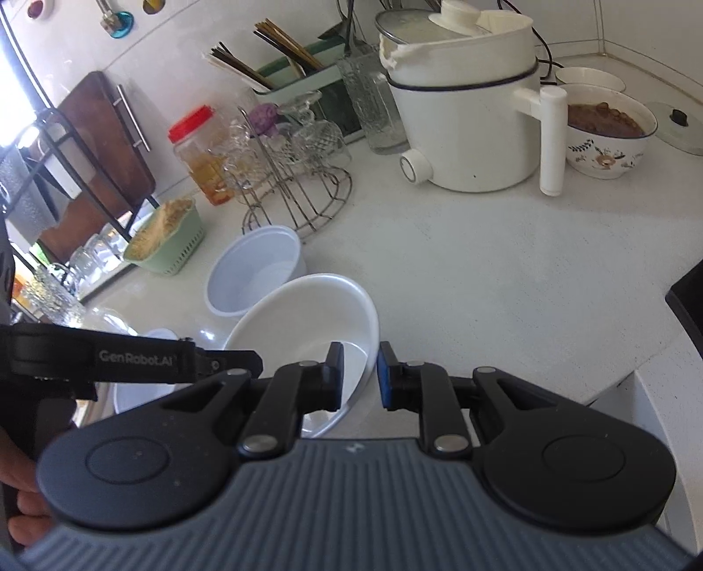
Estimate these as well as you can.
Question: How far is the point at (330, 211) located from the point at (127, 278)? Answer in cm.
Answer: 43.8 cm.

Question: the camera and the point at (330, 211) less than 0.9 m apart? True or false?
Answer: True.

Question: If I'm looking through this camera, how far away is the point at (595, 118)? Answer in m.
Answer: 0.290 m.

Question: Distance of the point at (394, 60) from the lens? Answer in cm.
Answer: 25.3 cm.

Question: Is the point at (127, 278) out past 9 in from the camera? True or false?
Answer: True.

